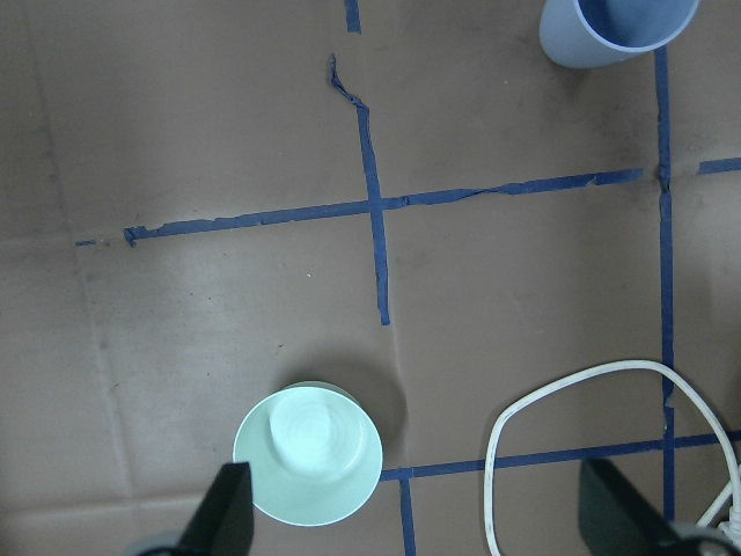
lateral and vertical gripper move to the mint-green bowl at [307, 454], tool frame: Left by 71 millimeters, then down by 125 millimeters.
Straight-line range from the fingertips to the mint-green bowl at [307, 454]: 334 millimeters.
